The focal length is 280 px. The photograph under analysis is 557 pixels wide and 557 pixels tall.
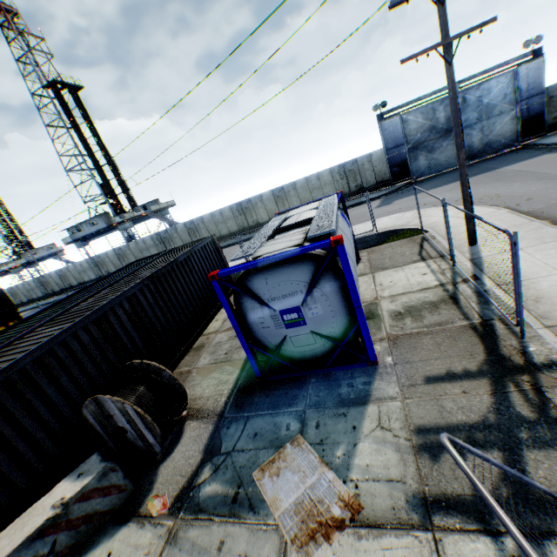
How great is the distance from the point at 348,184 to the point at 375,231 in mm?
13230

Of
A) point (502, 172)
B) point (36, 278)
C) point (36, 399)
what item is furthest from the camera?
point (36, 278)

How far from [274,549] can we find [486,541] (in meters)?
2.57

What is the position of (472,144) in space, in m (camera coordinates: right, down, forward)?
(16.18, -11.16, 23.27)

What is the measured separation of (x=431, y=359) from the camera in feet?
18.9

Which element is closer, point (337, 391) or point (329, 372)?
point (337, 391)

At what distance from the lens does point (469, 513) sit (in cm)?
340

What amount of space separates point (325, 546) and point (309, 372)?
3.26 metres

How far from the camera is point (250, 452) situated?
17.2ft

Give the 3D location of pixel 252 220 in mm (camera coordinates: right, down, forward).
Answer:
(-2758, -6218, 29922)

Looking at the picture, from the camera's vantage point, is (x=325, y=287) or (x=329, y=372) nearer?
(x=325, y=287)

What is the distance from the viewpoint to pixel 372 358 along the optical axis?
608cm

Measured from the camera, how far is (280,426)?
18.2ft

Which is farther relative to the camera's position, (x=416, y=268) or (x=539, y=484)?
(x=416, y=268)

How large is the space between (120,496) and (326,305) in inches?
210

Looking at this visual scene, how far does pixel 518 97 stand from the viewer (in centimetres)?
2138

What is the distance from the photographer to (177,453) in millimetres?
5844

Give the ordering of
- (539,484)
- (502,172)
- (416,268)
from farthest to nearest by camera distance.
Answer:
(502,172)
(416,268)
(539,484)

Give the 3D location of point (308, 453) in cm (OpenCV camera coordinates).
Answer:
(52, 304, 482)

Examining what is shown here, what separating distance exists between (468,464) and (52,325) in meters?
9.97

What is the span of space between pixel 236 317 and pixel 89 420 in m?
3.68

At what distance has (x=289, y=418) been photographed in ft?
18.6

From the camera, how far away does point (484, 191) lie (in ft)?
49.8
